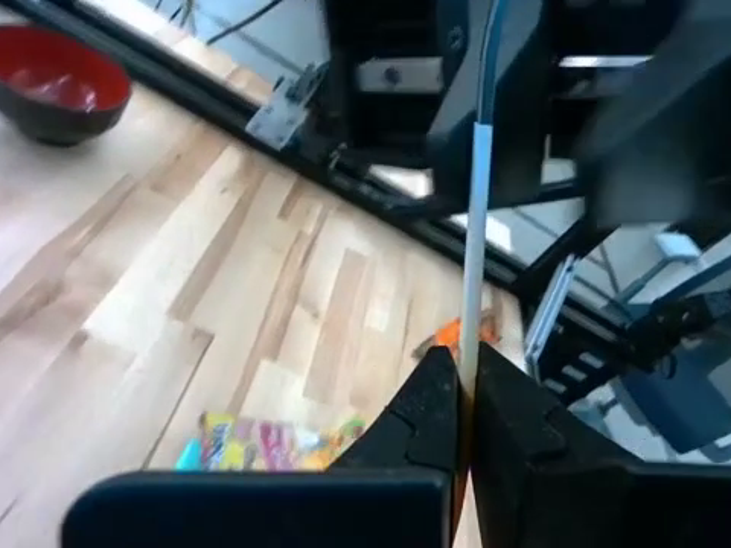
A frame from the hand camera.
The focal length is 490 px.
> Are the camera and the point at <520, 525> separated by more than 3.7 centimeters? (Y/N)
Y.
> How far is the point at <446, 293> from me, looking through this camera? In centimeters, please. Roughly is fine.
64 centimeters.
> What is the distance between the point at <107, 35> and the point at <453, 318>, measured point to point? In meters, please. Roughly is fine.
0.53 meters.
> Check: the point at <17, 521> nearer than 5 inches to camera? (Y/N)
N.
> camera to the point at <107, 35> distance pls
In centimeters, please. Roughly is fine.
61 centimeters.
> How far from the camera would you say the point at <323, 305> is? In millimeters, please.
515 millimeters.
